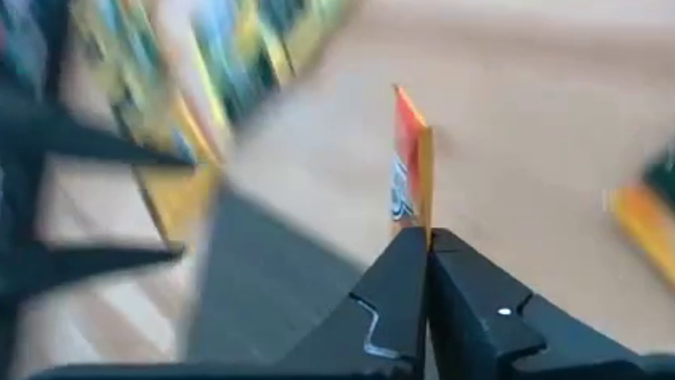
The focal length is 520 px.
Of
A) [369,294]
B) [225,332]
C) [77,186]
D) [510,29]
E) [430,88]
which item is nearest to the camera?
[369,294]

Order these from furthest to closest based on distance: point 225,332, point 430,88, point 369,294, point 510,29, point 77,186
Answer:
point 77,186 → point 225,332 → point 430,88 → point 510,29 → point 369,294

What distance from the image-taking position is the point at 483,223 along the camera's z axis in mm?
184

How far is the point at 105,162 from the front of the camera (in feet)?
0.468

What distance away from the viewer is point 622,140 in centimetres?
15.1

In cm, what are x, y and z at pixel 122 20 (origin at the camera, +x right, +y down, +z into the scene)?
(-15.4, -12.3, 38.4)

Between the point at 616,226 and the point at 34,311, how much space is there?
491 millimetres

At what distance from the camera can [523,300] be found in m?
0.072

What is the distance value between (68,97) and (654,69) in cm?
44.3

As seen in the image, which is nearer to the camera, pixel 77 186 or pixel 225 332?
pixel 225 332

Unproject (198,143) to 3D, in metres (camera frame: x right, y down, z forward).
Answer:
(-0.080, -0.027, 0.311)

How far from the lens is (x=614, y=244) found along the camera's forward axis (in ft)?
0.501

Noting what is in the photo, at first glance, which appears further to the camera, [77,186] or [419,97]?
[77,186]

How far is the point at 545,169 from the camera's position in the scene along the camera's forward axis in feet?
0.551

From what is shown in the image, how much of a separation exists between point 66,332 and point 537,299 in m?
0.444

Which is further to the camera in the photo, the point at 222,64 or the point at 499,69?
the point at 222,64

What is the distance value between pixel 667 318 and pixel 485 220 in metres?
0.064

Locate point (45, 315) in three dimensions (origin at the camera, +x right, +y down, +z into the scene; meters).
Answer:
(-0.245, 0.105, 0.467)

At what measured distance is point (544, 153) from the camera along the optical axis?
0.168 m

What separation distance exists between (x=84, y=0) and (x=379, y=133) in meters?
0.342

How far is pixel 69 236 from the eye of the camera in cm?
43.5

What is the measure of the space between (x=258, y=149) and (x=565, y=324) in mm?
223

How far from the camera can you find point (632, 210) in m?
0.147
